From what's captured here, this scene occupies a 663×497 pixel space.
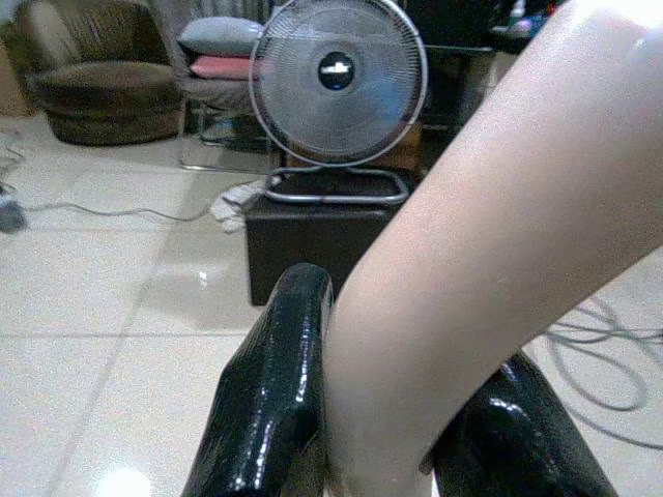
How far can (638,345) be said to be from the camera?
1.108m

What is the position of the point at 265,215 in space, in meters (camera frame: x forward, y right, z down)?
(1.002, -0.158, -0.071)

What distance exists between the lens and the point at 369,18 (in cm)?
95.3

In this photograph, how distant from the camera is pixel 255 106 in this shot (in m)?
1.003

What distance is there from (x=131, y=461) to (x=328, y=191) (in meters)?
0.724

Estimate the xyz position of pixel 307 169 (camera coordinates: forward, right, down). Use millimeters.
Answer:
(1193, -70, -217)

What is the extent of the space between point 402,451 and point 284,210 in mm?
971

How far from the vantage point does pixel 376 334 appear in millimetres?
59

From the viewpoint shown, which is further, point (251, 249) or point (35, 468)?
point (251, 249)

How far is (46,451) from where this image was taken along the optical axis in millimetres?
806

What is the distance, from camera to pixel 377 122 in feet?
3.276

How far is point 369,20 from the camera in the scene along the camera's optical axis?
3.126ft

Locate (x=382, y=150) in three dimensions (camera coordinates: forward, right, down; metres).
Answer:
(1.010, 0.122, -0.229)

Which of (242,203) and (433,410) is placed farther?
(242,203)

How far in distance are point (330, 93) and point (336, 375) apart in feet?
3.247

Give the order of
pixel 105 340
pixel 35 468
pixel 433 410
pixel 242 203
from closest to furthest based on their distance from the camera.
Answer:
pixel 433 410
pixel 35 468
pixel 105 340
pixel 242 203

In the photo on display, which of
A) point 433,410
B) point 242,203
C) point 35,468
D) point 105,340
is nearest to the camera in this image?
point 433,410

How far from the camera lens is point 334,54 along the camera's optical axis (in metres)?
0.953

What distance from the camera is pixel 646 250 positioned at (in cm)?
6.4

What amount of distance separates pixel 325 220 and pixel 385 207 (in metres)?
0.161

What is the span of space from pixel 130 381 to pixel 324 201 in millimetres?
607

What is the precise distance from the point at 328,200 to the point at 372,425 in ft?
3.266
